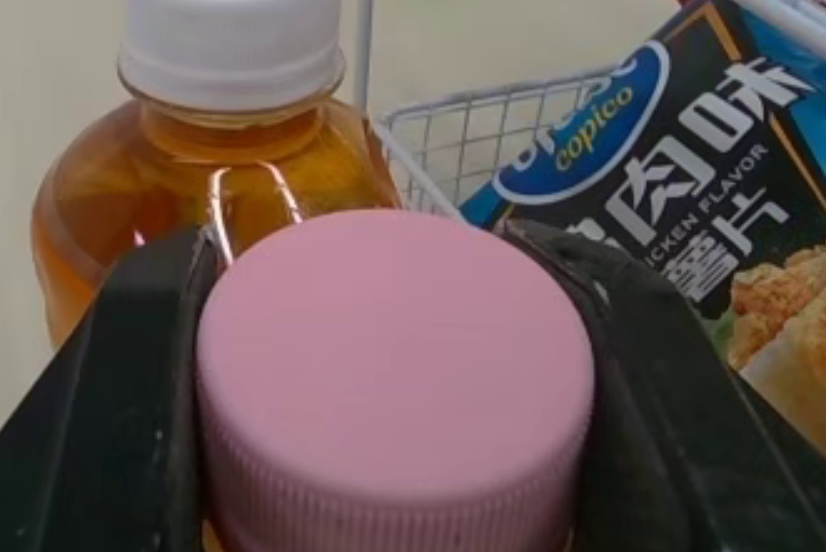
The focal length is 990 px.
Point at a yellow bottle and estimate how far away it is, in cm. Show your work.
Position in the image: (398, 370)
Edge pixels: (209, 489), (573, 484)
Span in pixels = sqrt((573 - 209)^2 + (489 - 484)^2) = 364 px
True span: about 2.7 cm
Depth = focal length * true span / span in pixels = 990 * 2.7 / 364 = 7.3 cm
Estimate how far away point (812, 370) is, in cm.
17.3
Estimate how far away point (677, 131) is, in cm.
21.3
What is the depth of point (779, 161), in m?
0.190
